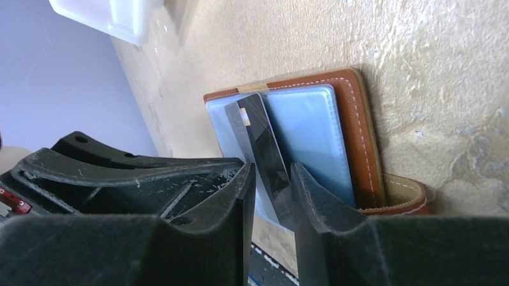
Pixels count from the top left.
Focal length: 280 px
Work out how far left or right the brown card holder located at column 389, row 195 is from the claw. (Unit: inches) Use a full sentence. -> The sideways correction needed to align the end effector with the brown card holder located at column 389, row 195 is 1.8 inches to the right.
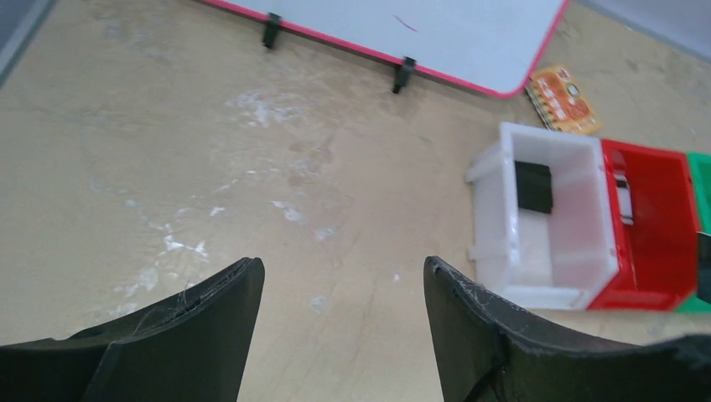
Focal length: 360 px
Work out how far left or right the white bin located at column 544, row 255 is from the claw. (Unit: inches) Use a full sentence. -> The sideways correction needed to align the end effector with the white bin located at column 544, row 255 is 8.8 inches to the right.
